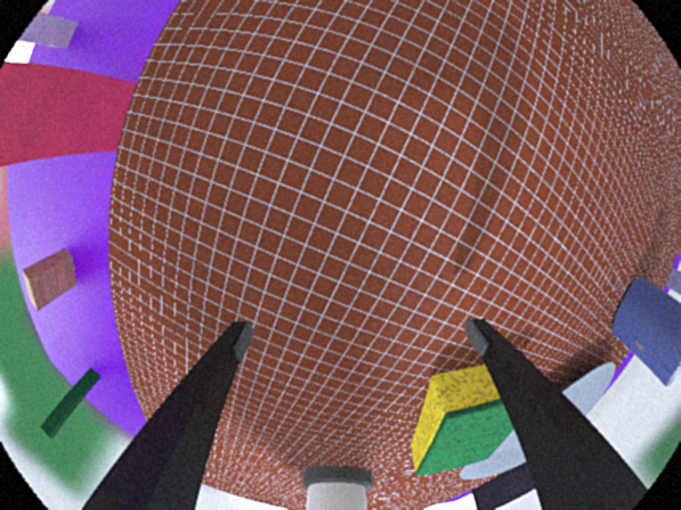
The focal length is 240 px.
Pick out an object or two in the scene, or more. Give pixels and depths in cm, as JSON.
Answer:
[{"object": "sponge", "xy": [462, 421], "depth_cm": 10.6}, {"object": "plate", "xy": [515, 453], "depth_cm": 20.9}]

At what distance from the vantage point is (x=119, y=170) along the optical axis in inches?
3.84

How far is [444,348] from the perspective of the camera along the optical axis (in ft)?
0.437

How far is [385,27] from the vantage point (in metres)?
0.075

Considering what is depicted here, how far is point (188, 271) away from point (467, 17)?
0.681ft

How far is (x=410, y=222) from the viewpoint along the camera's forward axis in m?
0.107

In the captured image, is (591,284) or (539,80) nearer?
(539,80)

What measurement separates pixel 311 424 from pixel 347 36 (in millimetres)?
257

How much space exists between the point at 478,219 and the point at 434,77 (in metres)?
0.072

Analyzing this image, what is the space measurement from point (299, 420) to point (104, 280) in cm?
172.5

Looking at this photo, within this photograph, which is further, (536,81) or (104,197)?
(104,197)

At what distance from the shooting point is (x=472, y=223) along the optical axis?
106mm

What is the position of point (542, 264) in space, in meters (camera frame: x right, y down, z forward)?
(0.125, 0.006, 0.113)

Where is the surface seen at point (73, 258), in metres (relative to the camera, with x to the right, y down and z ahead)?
(-1.952, 0.024, 0.979)

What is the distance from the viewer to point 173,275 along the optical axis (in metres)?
0.120

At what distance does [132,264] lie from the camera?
0.391ft

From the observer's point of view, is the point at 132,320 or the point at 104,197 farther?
the point at 104,197

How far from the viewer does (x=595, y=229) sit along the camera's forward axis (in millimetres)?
102
